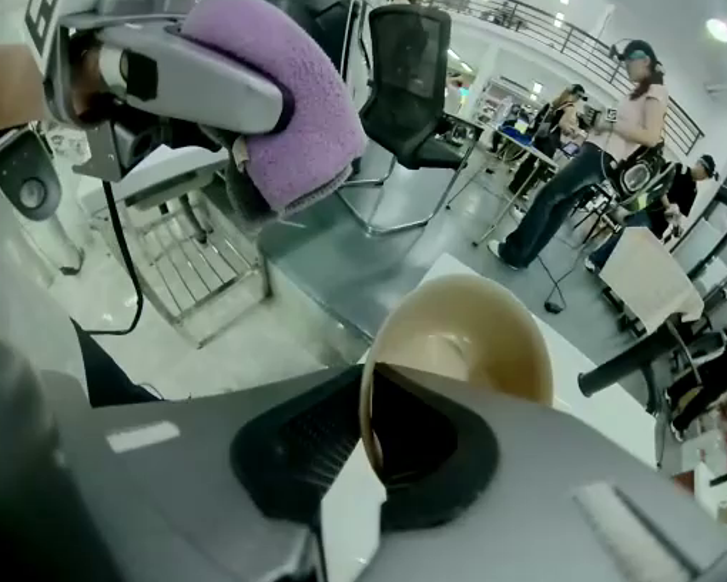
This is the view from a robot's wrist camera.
<question>am i right that point (396, 171) is further from camera than point (183, 251)
Answer in JSON.</question>
<answer>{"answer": true}</answer>
<question>Distance of point (456, 200) from the lens? [m] Answer in JSON.</question>
<answer>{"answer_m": 1.61}</answer>
<question>What's the camera depth reading for point (187, 348)? [m] Answer in JSON.</question>
<answer>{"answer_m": 0.90}</answer>
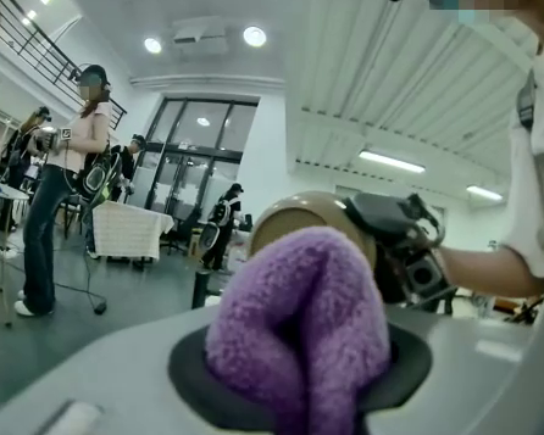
<question>am i right that point (204, 151) is further from camera than point (438, 71)
Answer in JSON.</question>
<answer>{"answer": true}</answer>
<question>Distance of point (168, 130) from the lens? [m] Answer in JSON.</question>
<answer>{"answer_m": 5.13}</answer>
<question>What's the camera depth reading for point (165, 268)? [m] Answer in JSON.</question>
<answer>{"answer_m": 2.47}</answer>
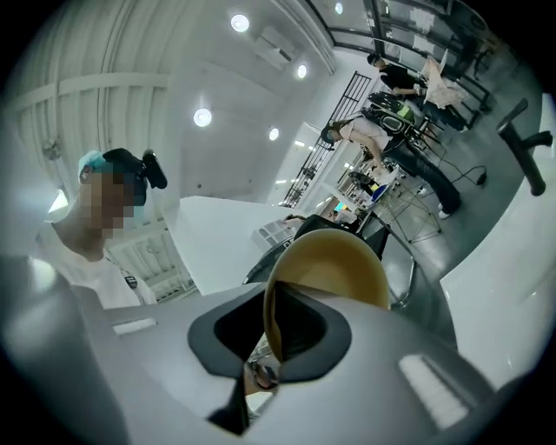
<question>am i right that point (307, 111) is further from camera than point (159, 263)
Answer in JSON.</question>
<answer>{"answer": true}</answer>
<question>Distance of point (217, 272) from the lens? [m] Answer in JSON.</question>
<answer>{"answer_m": 1.31}</answer>
<question>What's the camera depth reading for point (258, 230)? [m] Answer in JSON.</question>
<answer>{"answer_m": 2.83}</answer>
